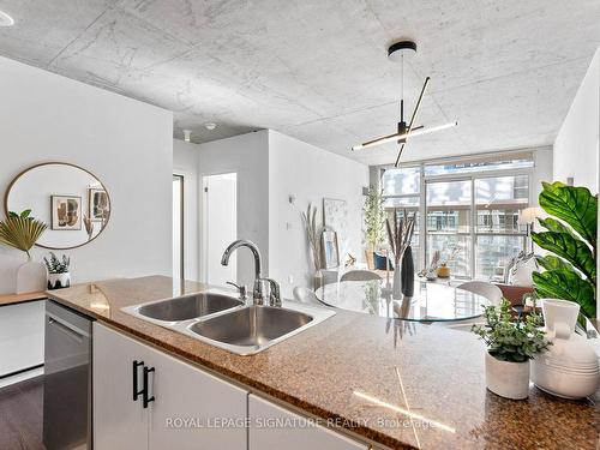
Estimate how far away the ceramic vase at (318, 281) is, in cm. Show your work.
Endpoints: (315, 270), (315, 291)
Real size ≈ 32.5 cm
Size in pixels = 291 - 270 = 21 px
Focal length ≈ 320 px
Distance = focal length · real size / size in pixels = 320 · 32.5 / 21 = 495.2 cm
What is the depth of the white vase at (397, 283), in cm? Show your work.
Endpoints: (396, 263), (397, 299)
Real size ≈ 27.1 cm
Size in pixels = √((397 - 396)² + (299 - 263)²) = 36 px
Distance = focal length · real size / size in pixels = 320 · 27.1 / 36 = 240.9 cm
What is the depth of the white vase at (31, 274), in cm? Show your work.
Endpoints: (31, 259), (31, 293)
Real size ≈ 27.2 cm
Size in pixels = 293 - 259 = 34 px
Distance = focal length · real size / size in pixels = 320 · 27.2 / 34 = 256.0 cm
